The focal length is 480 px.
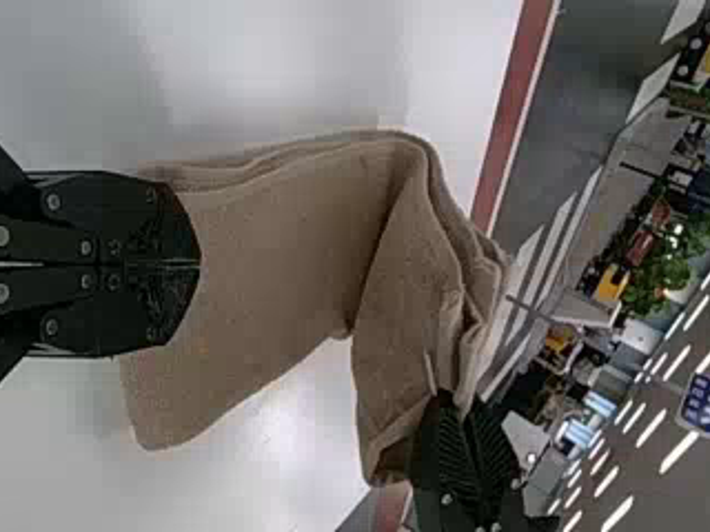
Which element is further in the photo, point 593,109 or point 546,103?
point 593,109

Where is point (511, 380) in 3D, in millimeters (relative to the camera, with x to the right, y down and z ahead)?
(2739, 2006, 8400)

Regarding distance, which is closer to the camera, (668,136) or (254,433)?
(254,433)

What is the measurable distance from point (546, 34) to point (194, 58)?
10.168 ft

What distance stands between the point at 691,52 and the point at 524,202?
5.290 m

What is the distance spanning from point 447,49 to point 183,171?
0.244 m

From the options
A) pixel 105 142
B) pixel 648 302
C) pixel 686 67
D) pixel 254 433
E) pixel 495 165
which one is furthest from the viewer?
pixel 648 302

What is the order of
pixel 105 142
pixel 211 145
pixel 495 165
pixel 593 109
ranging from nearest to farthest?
pixel 105 142 → pixel 211 145 → pixel 495 165 → pixel 593 109

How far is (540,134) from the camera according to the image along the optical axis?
3.553 m

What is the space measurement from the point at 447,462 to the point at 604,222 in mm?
8934

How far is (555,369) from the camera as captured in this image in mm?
8811

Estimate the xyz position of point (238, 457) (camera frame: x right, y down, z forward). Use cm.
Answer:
(-10.4, 17.1, 42.8)

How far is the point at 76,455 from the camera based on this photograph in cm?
28.5

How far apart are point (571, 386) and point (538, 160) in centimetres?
681.1

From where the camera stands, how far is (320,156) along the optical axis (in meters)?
0.275

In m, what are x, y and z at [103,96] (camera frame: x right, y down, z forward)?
(-0.103, -0.070, 0.196)

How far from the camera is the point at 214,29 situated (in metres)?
0.219

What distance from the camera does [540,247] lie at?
5210 mm

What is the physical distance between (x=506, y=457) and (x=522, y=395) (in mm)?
9314

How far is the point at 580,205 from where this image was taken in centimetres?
591.7

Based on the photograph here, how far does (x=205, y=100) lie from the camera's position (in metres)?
0.234

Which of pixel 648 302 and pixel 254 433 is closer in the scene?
pixel 254 433

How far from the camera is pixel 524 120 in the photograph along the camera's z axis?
314.5cm
